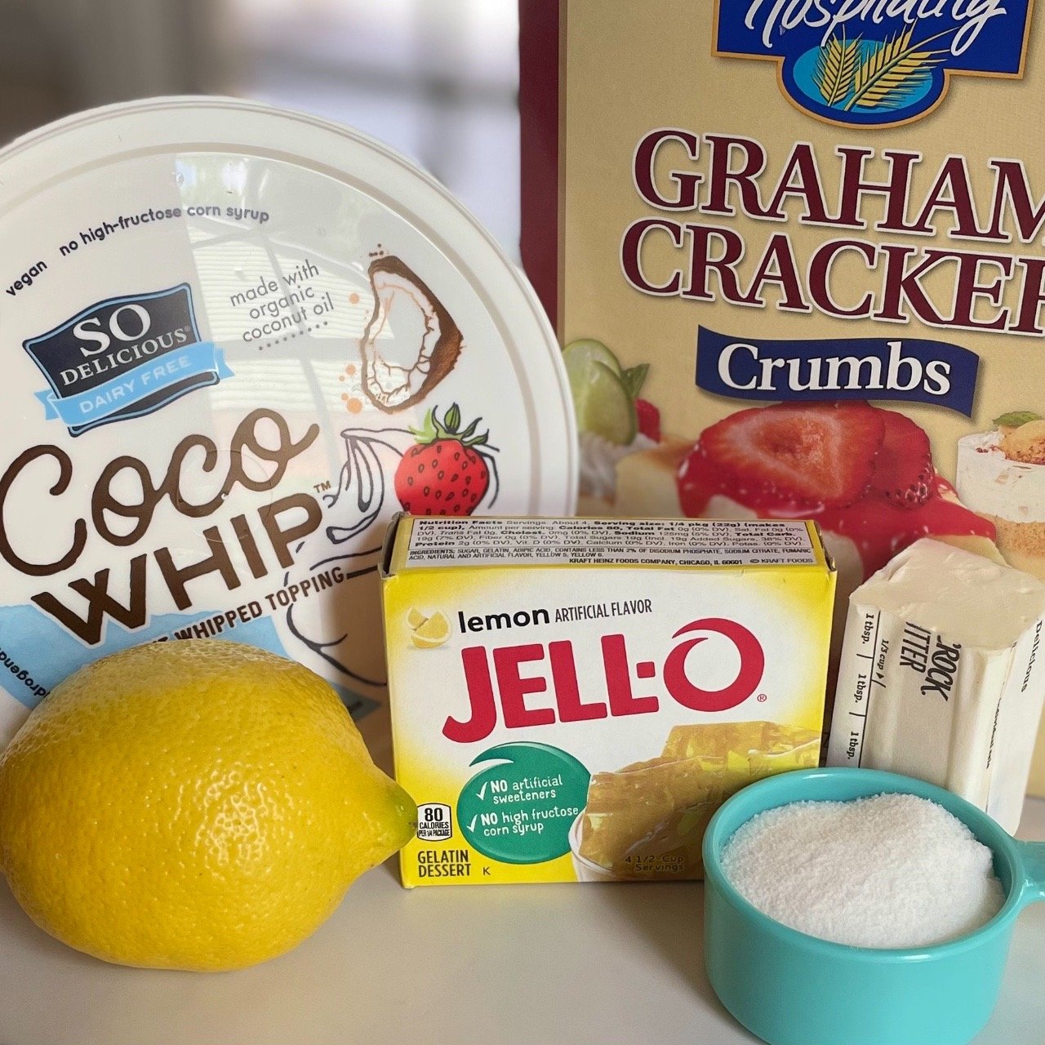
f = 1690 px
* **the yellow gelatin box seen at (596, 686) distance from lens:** 326 millimetres
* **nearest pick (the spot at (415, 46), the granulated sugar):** the granulated sugar
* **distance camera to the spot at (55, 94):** 366 millimetres
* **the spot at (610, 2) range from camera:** 338 millimetres
